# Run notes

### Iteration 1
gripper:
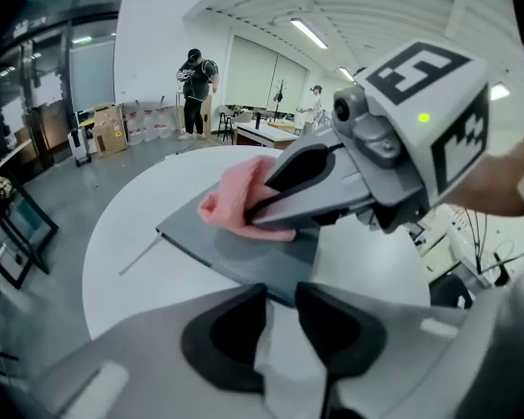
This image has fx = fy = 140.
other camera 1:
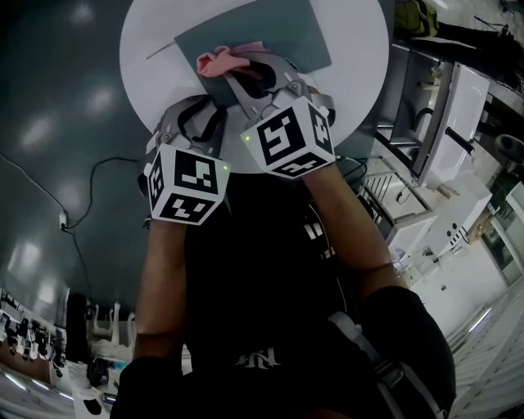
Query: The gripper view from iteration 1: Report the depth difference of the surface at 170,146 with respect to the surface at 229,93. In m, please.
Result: -1.11 m

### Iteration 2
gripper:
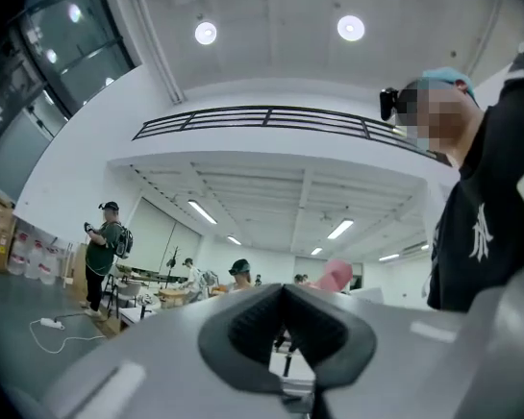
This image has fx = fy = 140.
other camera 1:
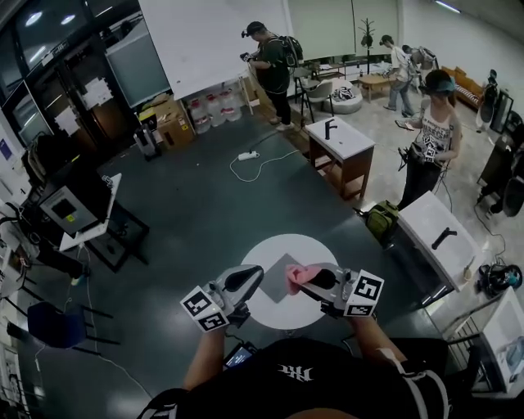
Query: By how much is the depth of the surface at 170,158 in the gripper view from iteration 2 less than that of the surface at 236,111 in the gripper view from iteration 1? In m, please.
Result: 1.50 m
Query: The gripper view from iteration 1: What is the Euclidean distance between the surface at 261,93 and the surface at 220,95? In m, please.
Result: 1.38 m
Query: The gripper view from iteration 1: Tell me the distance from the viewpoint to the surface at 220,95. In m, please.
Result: 3.00 m
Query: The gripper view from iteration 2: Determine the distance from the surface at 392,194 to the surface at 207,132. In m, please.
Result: 3.01 m
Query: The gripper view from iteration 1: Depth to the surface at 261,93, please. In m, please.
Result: 3.69 m
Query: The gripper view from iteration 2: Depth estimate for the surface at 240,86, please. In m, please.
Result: 2.93 m
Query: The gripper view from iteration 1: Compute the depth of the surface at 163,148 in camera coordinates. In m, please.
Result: 1.94 m
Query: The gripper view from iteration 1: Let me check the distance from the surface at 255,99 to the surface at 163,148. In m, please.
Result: 3.17 m
